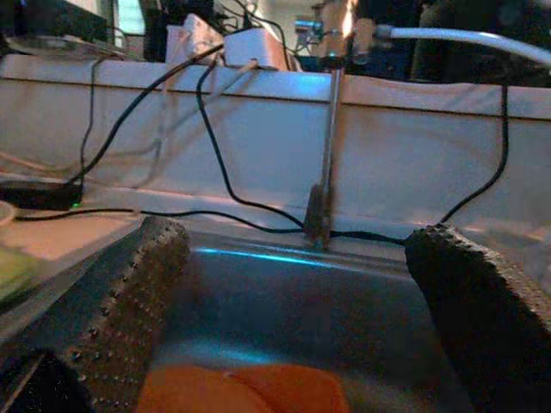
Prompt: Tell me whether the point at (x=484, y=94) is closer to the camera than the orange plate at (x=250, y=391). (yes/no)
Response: no

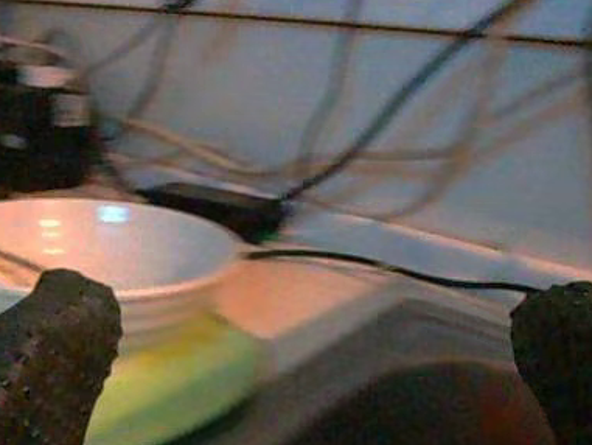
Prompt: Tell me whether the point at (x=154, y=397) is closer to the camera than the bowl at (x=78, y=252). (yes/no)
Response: yes

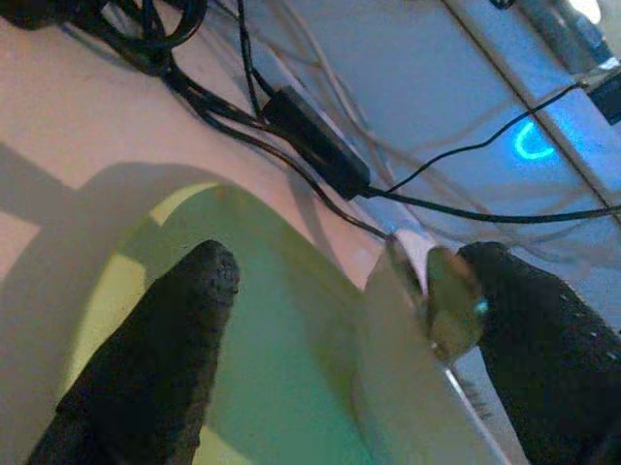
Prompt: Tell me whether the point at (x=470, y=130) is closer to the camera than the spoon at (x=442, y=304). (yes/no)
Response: no

